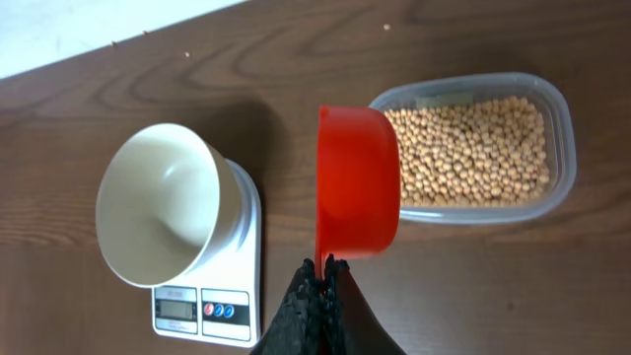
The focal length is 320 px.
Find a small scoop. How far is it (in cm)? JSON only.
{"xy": [358, 151], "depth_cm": 9.7}
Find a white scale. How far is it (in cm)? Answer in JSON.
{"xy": [204, 306], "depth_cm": 37.8}
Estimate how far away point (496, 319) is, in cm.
28.6
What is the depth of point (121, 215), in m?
0.370
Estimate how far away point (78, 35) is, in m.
0.545
